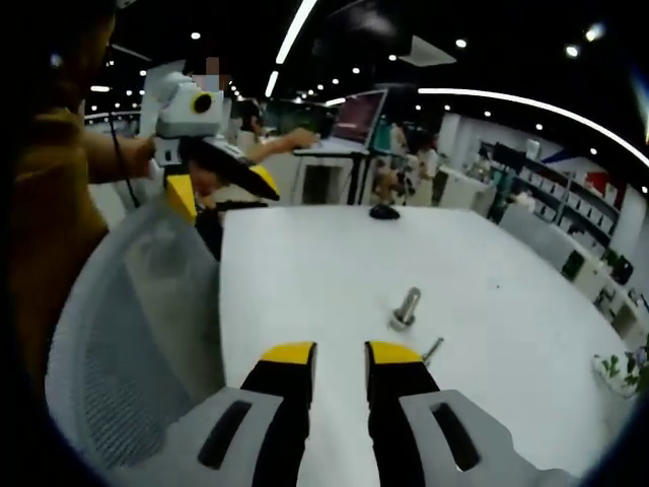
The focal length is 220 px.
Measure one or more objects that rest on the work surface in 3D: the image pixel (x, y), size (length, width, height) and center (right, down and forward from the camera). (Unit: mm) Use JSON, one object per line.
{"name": "silver metal bolt", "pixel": [403, 317], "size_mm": [38, 17, 64], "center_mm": [119, 97, 281]}

